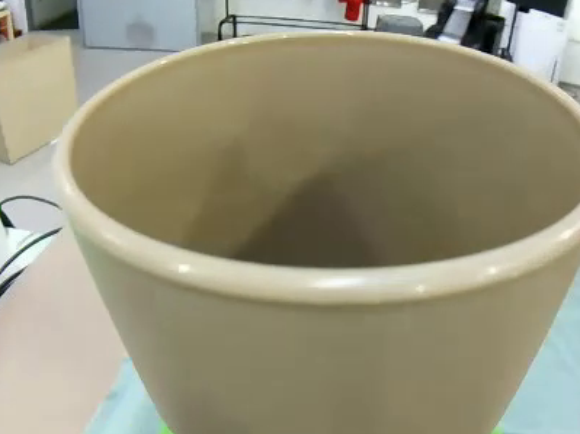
Input: How far off is the point at (294, 224) from whoever took this picture, in centimetres? Reply in plain English.
Output: The point at (294, 224) appears at a camera distance of 12.2 cm.
Input: For the point at (471, 10) and the point at (21, 190), whose distance to the camera is larger? Reply in plain English.
Output: Checking the point at (471, 10) against the point at (21, 190), the farther from the camera turns out to be the point at (21, 190).
Input: Give me the range from the camera to the point at (416, 179). Measure in centimetres. Reply in plain English.
Output: The distance between the lens and the point at (416, 179) is 11.0 cm.
Input: How far apart, point to point, are the point at (21, 190) and the point at (173, 192), in centimetres? Reply in plain English.
Output: Between the point at (21, 190) and the point at (173, 192), the distance is 237.5 cm.
Input: Taking 6 cm as the threshold, is the point at (393, 67) beyond it from the camera? Reply YES or NO.
Output: YES
Input: Looking at this photo, is the point at (545, 10) farther from the camera than the point at (173, 192)? Reply YES or NO.
Output: YES
